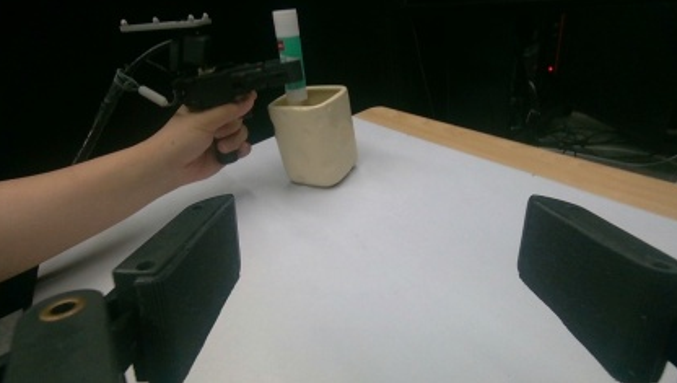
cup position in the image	(314, 145)
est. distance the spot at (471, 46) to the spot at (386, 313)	1572 millimeters
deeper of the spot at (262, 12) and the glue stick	The spot at (262, 12)
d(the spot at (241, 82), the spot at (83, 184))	183 millimeters
